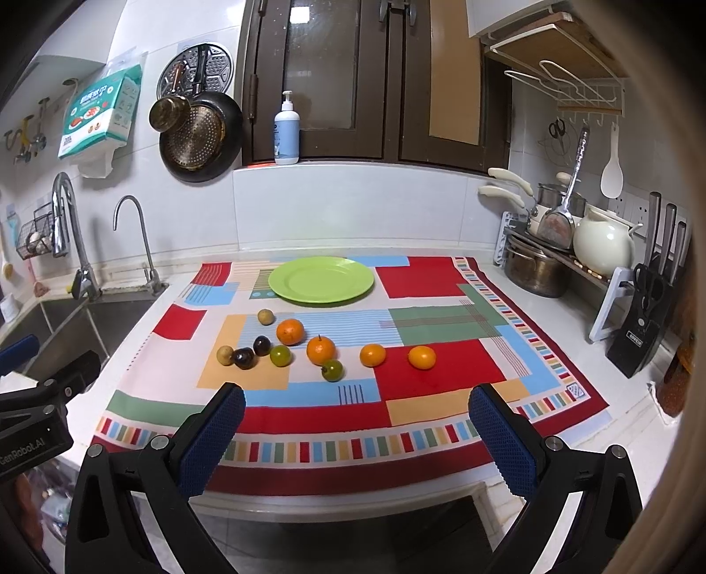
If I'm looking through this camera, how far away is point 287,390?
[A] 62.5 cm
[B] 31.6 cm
[B]
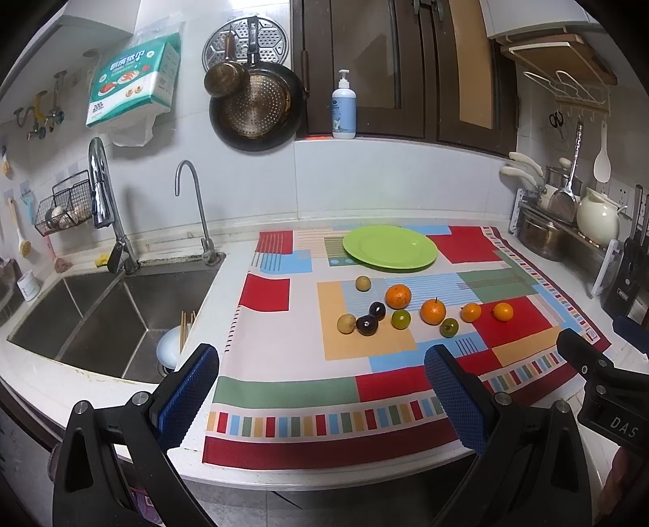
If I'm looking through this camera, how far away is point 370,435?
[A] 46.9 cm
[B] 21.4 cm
[B]
